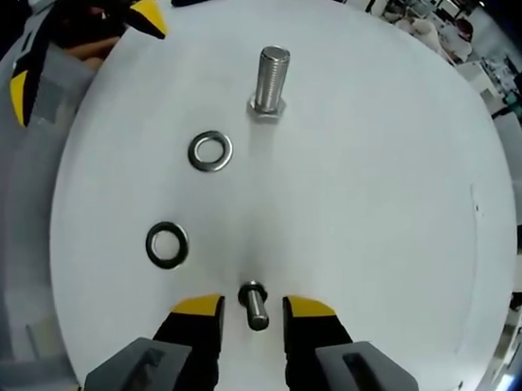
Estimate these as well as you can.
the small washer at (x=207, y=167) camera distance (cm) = 15.2
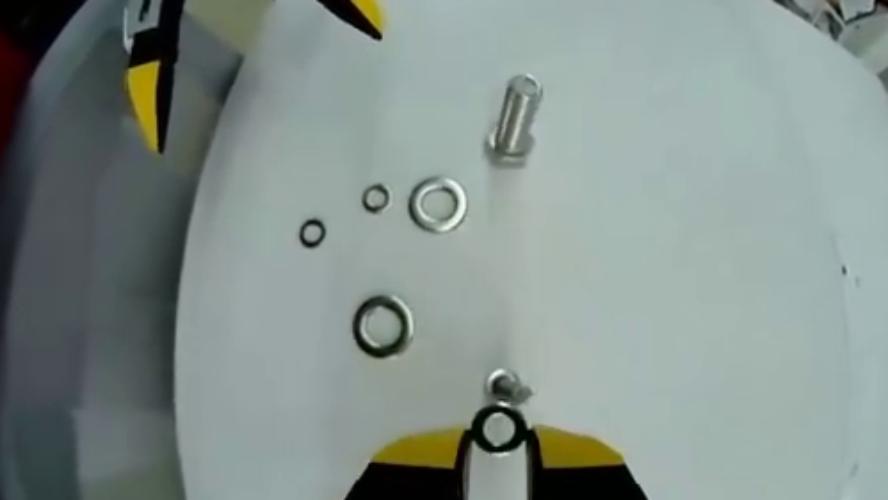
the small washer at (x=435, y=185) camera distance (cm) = 23.5
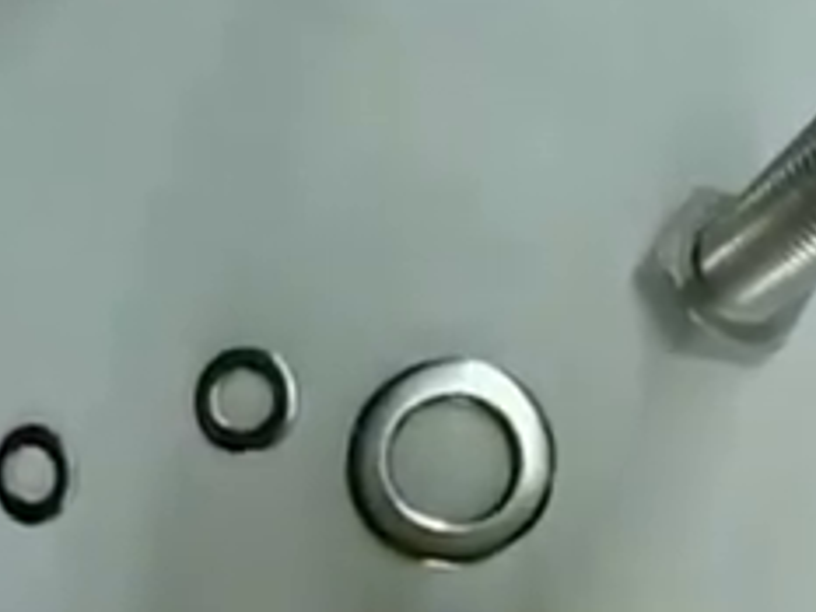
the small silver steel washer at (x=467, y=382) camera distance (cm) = 13.2
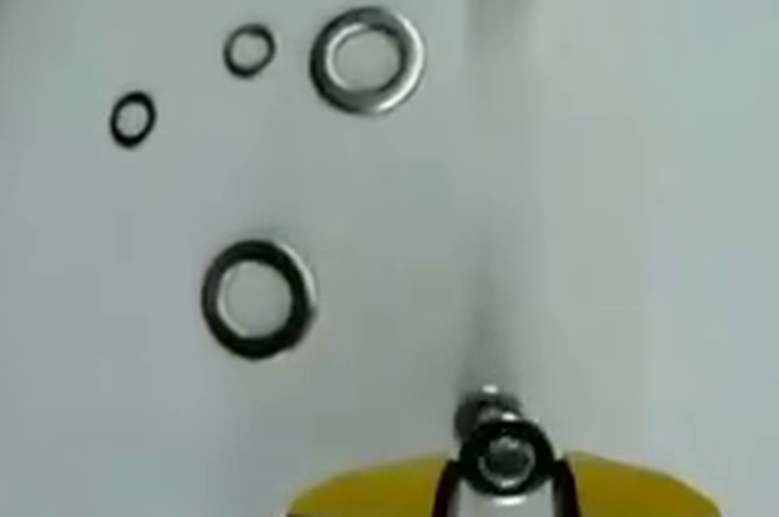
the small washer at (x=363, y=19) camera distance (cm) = 20.4
